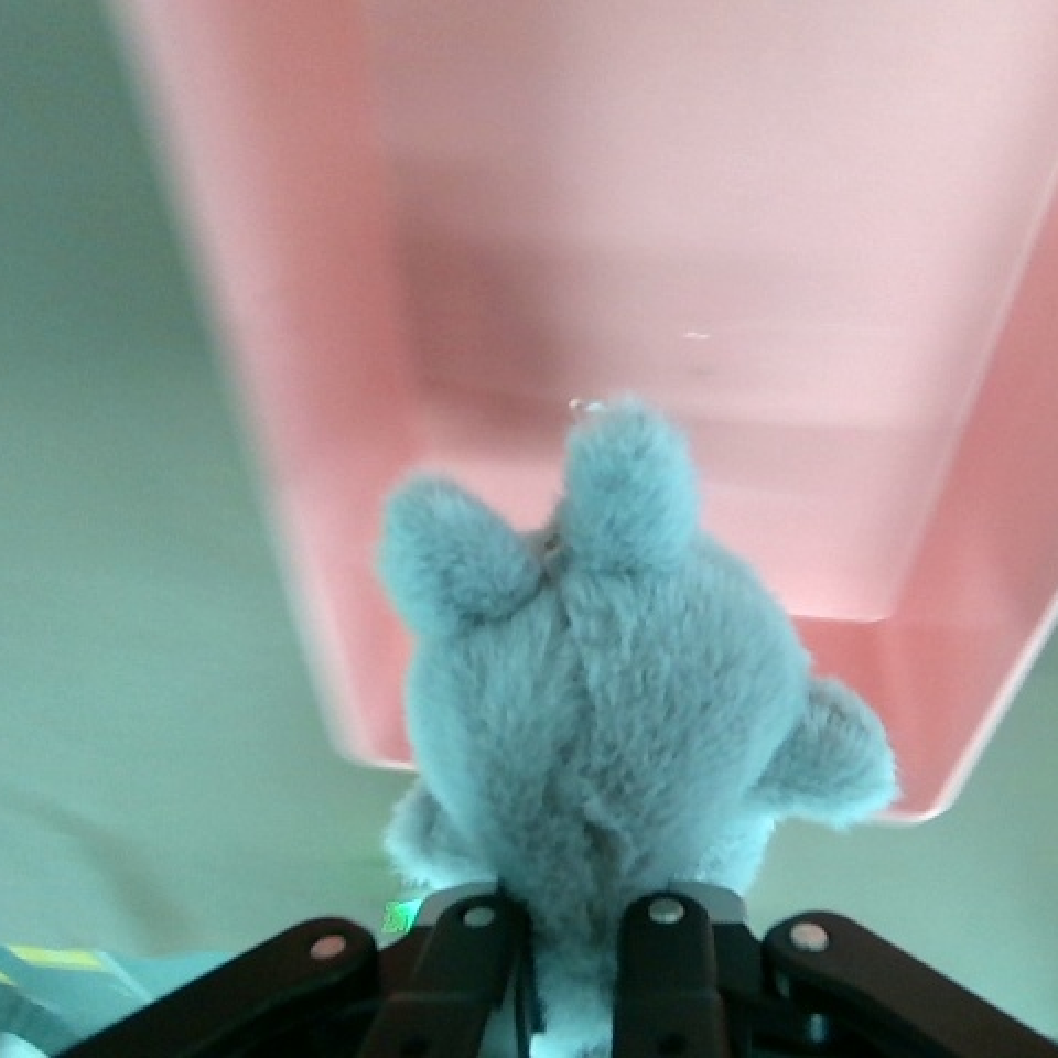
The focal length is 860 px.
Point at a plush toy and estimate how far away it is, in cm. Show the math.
Pixel: (622, 717)
Endpoints: (419, 477), (696, 881)
Size in the image = sqrt((696 - 419)**2 + (881 - 477)**2) = 490 px
Actual size ~ 7.2 cm
Distance from the camera = focal length * actual size / size in the image = 860 * 7.2 / 490 = 12.6 cm
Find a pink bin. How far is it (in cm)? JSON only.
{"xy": [924, 254], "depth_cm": 29.0}
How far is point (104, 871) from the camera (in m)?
0.68
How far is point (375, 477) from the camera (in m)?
0.32
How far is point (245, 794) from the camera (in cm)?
57.6
